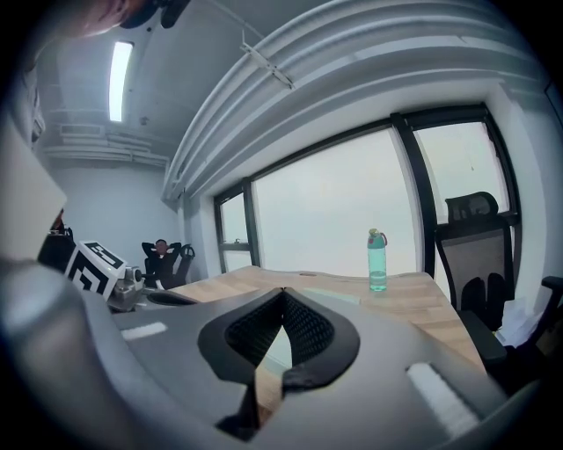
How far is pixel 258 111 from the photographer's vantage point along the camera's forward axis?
861mm

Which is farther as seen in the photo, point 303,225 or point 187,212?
point 187,212

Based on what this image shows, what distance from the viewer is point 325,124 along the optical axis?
0.81 m

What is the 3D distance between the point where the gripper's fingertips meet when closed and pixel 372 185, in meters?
1.05

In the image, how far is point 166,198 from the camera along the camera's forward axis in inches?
84.86

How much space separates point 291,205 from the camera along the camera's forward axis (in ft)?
4.30

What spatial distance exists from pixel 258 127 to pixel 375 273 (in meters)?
1.39

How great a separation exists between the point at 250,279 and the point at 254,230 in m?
0.80

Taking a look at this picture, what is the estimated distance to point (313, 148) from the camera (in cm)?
107.8

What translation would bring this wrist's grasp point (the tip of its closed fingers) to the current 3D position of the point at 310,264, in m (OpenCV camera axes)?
(0.255, 0.349, 1.103)

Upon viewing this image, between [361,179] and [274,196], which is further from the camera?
[274,196]

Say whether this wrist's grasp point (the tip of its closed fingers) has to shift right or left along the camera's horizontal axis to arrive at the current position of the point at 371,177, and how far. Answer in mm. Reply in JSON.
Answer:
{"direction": "right", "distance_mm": 663}

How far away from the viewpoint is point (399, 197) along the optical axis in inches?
29.36

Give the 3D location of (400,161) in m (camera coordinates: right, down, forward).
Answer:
(0.836, -0.436, 0.712)

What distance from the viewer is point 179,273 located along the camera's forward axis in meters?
1.19

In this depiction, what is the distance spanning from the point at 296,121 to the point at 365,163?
0.62 meters

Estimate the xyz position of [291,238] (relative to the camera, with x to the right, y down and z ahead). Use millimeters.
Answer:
(77, 170, 1329)

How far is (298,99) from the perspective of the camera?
787mm

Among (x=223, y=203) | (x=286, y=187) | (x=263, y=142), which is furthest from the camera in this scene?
(x=223, y=203)

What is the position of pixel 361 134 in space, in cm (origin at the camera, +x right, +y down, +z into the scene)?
(61.6, -69.6, 83.9)

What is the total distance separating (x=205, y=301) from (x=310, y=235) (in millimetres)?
953

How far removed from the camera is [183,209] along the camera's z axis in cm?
222.5

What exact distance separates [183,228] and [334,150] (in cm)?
273.6

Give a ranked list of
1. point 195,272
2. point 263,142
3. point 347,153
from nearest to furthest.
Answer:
point 347,153 → point 263,142 → point 195,272

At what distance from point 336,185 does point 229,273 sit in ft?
3.85

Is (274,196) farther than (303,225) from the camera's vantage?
Yes

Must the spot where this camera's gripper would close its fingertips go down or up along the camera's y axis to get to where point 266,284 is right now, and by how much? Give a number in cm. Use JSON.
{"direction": "down", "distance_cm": 32.8}
